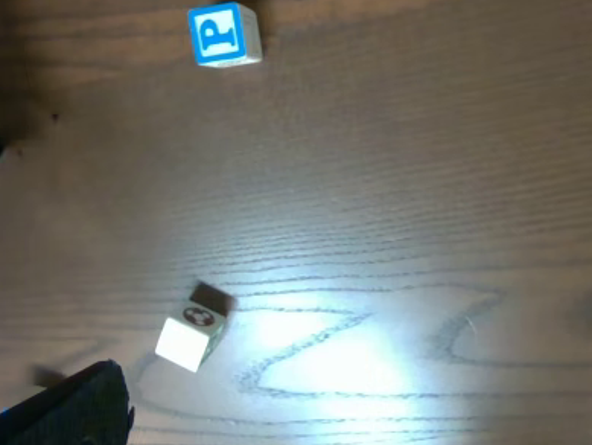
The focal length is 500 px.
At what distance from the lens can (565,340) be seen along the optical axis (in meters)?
0.298

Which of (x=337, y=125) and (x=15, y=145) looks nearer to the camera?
(x=337, y=125)

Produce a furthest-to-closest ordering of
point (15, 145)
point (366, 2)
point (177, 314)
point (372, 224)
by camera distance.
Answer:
point (15, 145)
point (177, 314)
point (372, 224)
point (366, 2)

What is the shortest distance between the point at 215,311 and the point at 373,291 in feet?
0.371

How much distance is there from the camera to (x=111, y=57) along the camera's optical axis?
13.02 inches

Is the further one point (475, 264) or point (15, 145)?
point (15, 145)

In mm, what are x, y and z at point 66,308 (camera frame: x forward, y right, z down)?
(388, -167, 63)

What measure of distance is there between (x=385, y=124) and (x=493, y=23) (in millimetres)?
84

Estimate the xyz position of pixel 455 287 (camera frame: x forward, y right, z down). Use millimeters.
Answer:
(309, 103, 42)

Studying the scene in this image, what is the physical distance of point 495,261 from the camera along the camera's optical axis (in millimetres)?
298

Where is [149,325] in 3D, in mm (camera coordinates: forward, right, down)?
(373, -103, 74)

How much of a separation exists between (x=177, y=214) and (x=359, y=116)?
0.140 metres

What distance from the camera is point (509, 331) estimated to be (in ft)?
1.005

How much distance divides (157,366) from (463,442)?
22.7cm

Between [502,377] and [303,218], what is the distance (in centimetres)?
16.9

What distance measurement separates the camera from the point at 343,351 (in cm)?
34.0

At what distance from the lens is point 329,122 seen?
30.4cm

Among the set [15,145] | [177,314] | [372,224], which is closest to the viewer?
[372,224]

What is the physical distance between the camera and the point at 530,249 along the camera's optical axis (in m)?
0.291

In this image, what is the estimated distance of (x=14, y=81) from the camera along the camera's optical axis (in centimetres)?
35.2

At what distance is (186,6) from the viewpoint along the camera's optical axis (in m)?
0.310

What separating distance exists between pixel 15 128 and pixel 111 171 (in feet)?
0.240

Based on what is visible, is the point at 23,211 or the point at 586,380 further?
the point at 23,211
